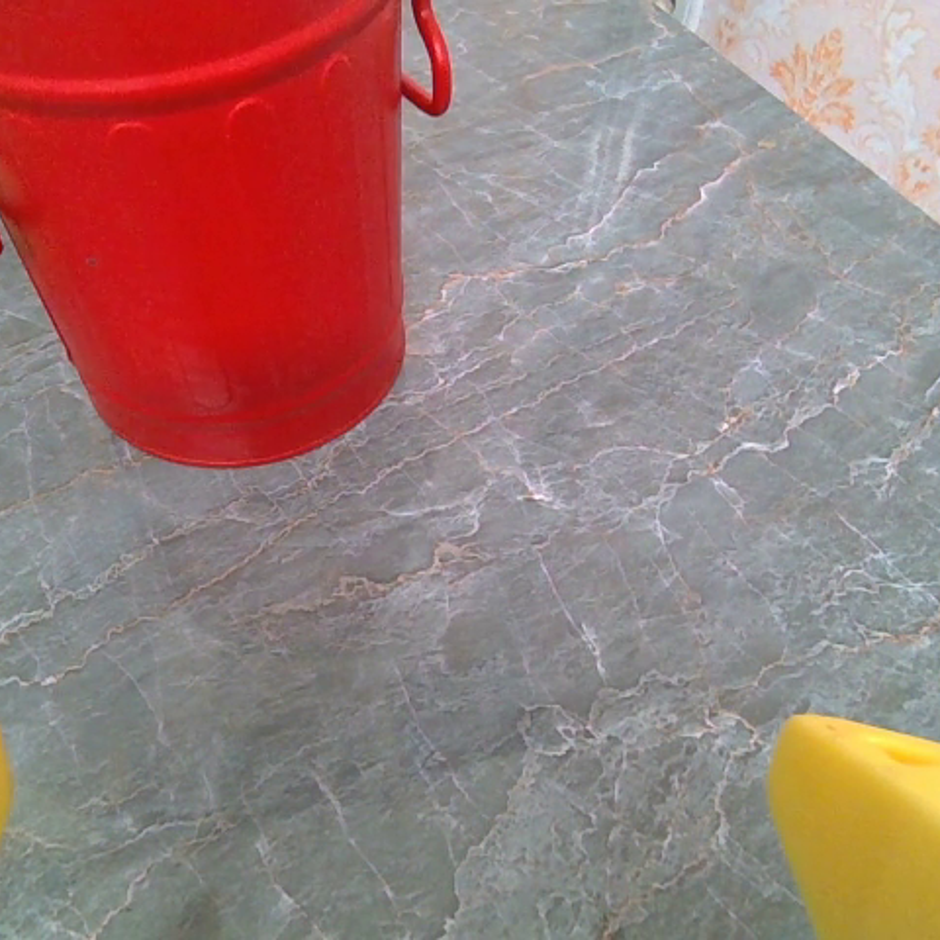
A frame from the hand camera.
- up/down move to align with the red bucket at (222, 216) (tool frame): 5.2 centimetres up
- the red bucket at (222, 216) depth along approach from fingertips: 7.7 centimetres
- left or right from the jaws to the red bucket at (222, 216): Left
